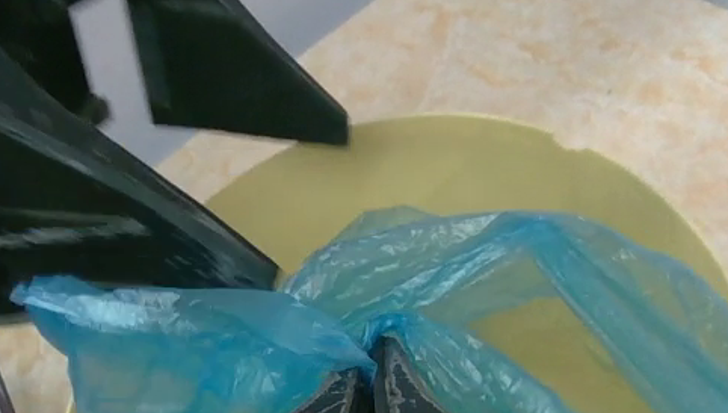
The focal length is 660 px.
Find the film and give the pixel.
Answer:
[204, 348]

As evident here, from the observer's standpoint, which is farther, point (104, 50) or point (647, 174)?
point (104, 50)

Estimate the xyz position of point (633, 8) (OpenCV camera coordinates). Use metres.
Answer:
(0.254, -0.185, 0.618)

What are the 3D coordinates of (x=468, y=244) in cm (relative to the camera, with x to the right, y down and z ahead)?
(3.3, 1.2, 20.0)

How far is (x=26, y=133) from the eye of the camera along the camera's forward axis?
0.139 metres

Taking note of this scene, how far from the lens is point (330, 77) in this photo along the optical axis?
0.694 m

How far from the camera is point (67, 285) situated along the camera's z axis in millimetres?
161

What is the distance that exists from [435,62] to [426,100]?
5.1cm

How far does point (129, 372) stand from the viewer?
15.8 centimetres

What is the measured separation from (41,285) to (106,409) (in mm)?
34

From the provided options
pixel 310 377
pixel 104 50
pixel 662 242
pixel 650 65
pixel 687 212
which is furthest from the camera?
pixel 104 50

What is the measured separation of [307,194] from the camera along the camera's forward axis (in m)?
0.276

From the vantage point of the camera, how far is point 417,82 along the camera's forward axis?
2.127 ft

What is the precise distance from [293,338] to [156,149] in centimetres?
62.5

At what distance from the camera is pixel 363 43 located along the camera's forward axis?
711 millimetres

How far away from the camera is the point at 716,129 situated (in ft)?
1.675

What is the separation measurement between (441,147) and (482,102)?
35.0cm

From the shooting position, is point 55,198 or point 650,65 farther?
point 650,65
